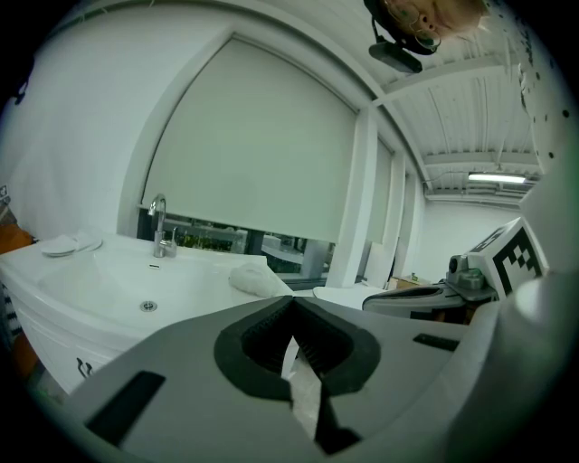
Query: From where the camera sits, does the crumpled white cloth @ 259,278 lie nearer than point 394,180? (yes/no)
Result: yes
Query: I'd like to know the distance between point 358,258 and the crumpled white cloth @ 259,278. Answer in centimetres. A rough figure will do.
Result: It's about 116cm.
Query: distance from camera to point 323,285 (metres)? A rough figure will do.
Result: 1.52m.
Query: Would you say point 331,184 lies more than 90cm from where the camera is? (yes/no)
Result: yes
